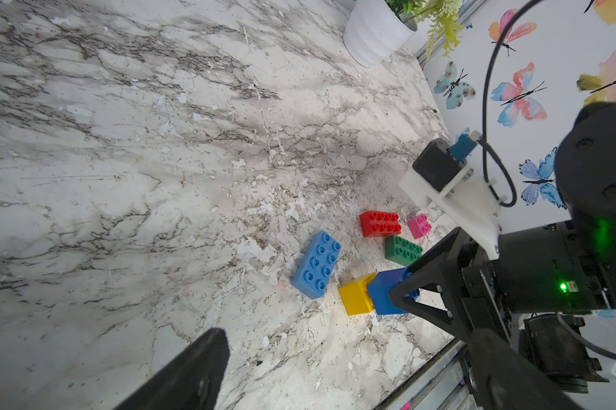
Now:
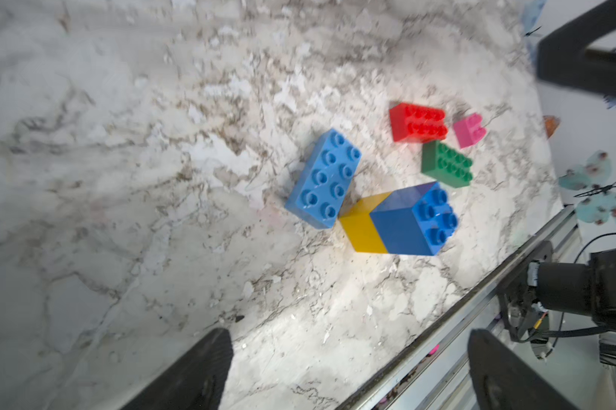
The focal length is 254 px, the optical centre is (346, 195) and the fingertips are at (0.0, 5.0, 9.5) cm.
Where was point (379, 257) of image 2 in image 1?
[357, 321]
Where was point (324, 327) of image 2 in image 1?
[317, 376]
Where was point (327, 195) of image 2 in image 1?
[319, 274]
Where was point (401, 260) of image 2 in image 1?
[373, 325]
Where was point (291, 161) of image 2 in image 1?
[295, 252]
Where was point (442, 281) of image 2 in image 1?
[408, 345]
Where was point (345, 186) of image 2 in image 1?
[331, 268]
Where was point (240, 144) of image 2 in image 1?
[265, 242]
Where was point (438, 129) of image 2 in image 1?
[394, 227]
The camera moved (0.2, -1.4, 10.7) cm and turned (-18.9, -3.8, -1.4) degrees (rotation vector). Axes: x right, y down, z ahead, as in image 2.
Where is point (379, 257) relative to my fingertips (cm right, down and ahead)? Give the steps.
Same point in image 1: (357, 321)
Lens distortion: small, but non-square pixels can throw off triangulation
Depth: about 22.4 cm
Right of the camera: about 2.9 cm
Down from the camera: about 5.1 cm
Offset = (right, down, depth) - fingertips = (2.9, 5.1, 22.4) - (0.0, 5.0, 9.5) = (2.9, 0.1, 12.9) cm
Is that point where the fingertips would close? no
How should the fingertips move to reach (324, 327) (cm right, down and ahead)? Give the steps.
Same point in image 1: (317, 376)
Lens distortion: small, but non-square pixels can throw off triangulation
Depth: about 18.6 cm
Right of the camera: about -1.6 cm
Down from the camera: about 9.1 cm
Offset = (right, down, depth) - fingertips = (-1.6, 9.1, 18.6) - (0.0, 5.0, 9.5) = (-1.6, 4.1, 9.1) cm
Is that point where the fingertips would close? no
